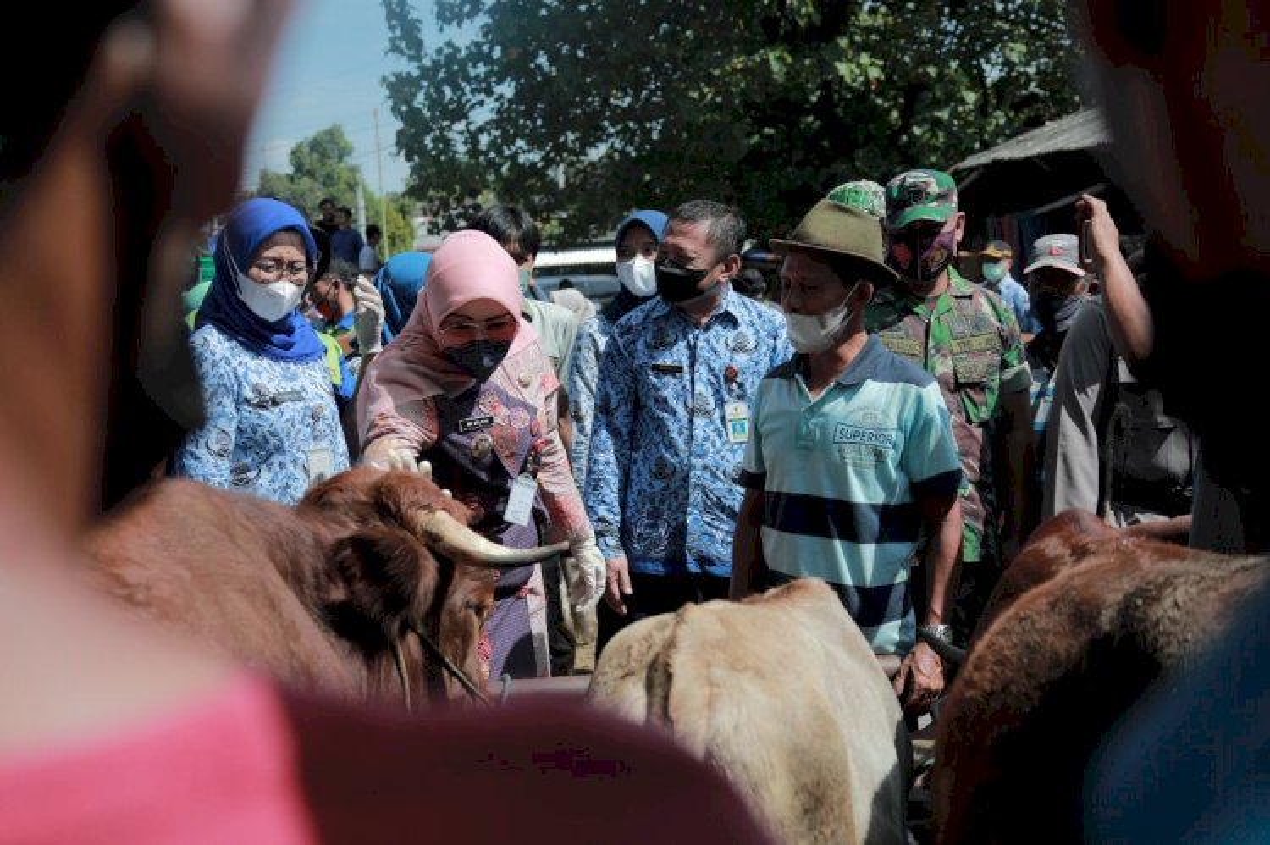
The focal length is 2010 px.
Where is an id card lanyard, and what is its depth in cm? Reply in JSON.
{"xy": [525, 486], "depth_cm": 464.8}
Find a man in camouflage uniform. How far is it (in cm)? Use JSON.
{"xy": [962, 370], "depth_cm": 485.6}
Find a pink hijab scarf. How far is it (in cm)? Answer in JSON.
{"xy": [422, 332], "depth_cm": 464.0}
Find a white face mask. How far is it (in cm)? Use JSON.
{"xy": [818, 327], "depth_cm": 423.2}
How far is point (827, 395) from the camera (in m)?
4.19
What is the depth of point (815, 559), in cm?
414.4
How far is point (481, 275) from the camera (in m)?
4.55
